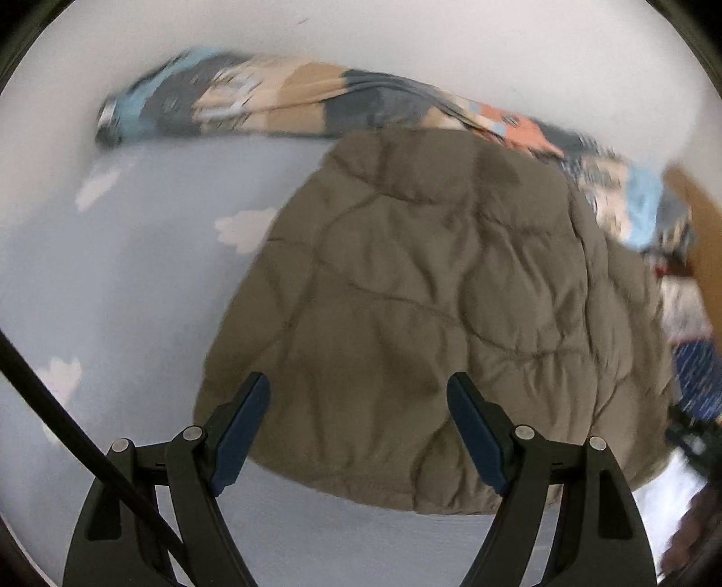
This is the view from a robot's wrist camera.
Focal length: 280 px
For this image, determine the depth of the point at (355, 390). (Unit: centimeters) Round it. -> Looks like 12 centimeters.
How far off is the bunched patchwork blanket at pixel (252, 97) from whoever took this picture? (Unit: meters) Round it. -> About 0.39 meters.
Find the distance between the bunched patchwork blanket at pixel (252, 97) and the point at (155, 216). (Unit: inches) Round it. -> Straight line: 12 inches.
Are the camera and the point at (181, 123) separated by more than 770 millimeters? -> no
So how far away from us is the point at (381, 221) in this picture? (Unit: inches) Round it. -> Roughly 7 inches.
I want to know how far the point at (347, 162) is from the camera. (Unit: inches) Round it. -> 8 inches from the camera.
